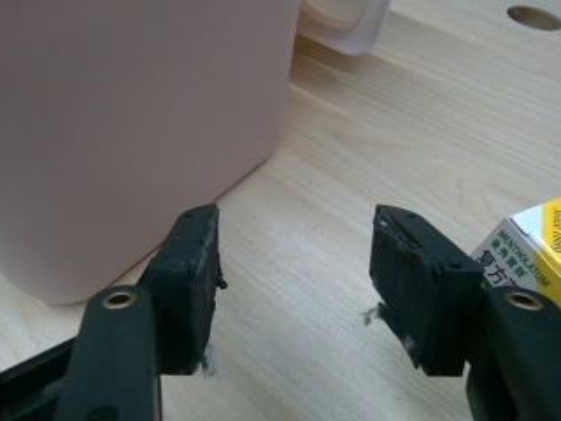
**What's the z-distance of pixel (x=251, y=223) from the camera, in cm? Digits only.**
18.6

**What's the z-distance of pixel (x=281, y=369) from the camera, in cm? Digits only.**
14.6

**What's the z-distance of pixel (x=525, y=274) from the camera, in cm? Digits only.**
12.1

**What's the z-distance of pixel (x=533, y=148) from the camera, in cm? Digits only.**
24.3

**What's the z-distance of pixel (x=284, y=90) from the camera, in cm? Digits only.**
18.6

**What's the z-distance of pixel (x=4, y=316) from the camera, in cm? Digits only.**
14.6

